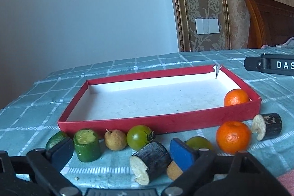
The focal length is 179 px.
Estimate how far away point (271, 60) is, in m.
0.126
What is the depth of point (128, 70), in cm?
57.5
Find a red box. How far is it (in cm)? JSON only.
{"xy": [160, 121], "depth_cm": 22.9}
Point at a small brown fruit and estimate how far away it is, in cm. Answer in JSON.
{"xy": [115, 140], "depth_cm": 21.9}
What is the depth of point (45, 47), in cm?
85.3
